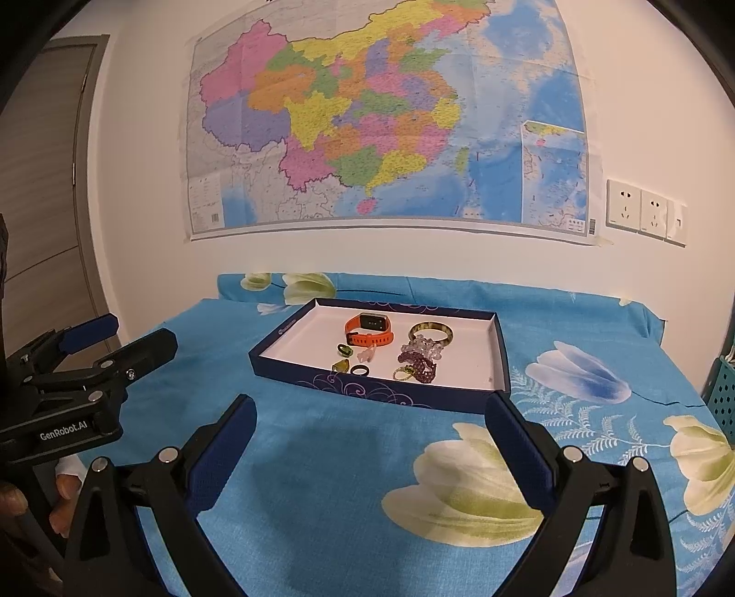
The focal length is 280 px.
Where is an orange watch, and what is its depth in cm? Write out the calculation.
Location: (376, 322)
Edges: (345, 329), (390, 329)
Size in pixels = 390 - 345 = 45 px
Real size ~ 6.7 cm
Depth = focal length * real size / size in pixels = 280 * 6.7 / 45 = 41.7 cm
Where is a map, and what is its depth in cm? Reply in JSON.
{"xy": [445, 113], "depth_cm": 37.4}
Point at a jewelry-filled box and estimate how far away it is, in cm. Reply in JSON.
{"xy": [458, 357], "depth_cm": 34.9}
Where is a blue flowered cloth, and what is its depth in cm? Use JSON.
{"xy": [345, 496], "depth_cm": 18.6}
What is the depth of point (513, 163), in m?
0.380
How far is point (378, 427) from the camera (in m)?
0.253
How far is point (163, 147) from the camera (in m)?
0.549
